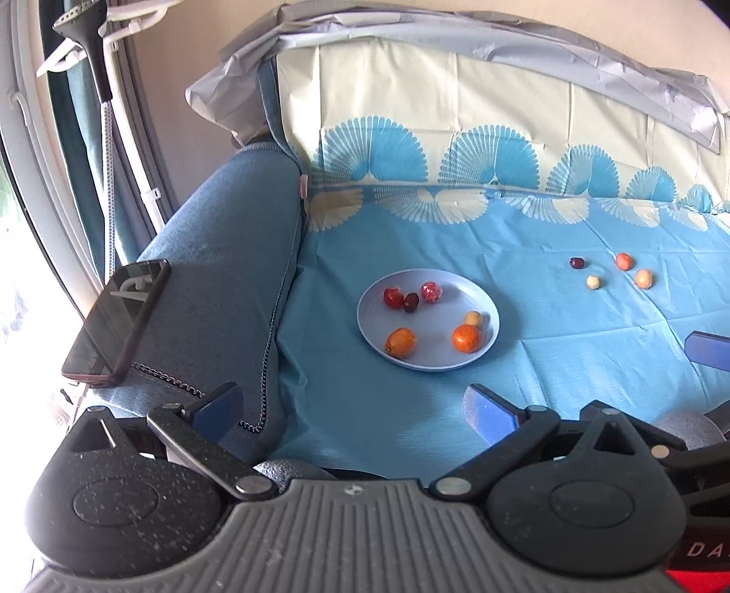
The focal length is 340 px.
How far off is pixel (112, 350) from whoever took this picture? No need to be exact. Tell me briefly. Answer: Pixel (112, 350) sits about 24 centimeters away.
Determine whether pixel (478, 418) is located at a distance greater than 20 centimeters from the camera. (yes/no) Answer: no
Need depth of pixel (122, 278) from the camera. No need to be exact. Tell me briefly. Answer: 31 centimeters, roughly.
